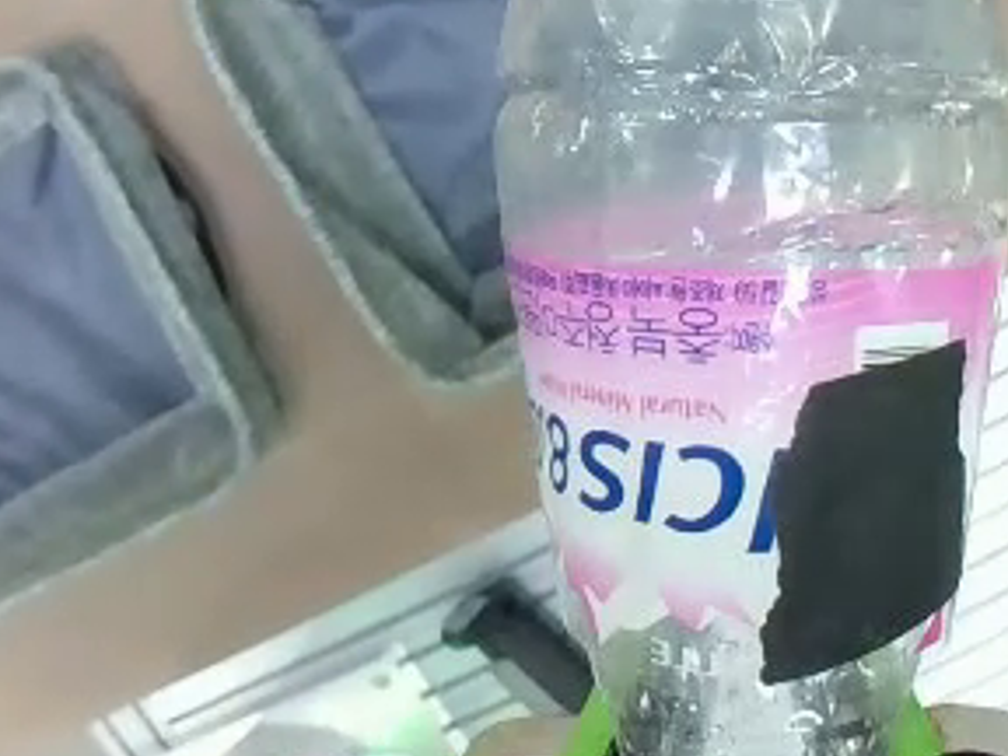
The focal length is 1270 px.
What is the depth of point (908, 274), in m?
0.100
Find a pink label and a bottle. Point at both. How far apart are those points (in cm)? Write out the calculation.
Pink label: pixel (670, 383), depth ≈ 10.1 cm
Bottle: pixel (754, 155), depth ≈ 9.6 cm
Gap in the image plane ≈ 1.9 cm
Depth gap = 10.1 - 9.6 = 0.5 cm
Distance = √(gap in the image plane² + depth gap²) = √(1.9² + 0.5²) = 2.0 cm
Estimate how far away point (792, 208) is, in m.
0.096
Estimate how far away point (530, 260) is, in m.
0.108
